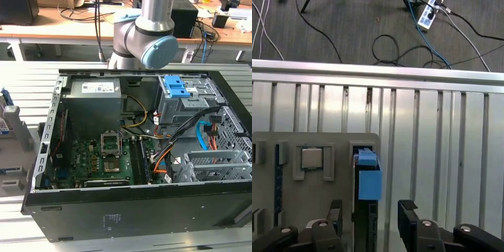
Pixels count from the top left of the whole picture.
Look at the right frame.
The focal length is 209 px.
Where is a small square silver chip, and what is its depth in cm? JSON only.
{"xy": [312, 157], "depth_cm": 32.8}
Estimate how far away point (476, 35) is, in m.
1.224
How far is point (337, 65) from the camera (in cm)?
34.9
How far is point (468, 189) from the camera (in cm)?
34.9
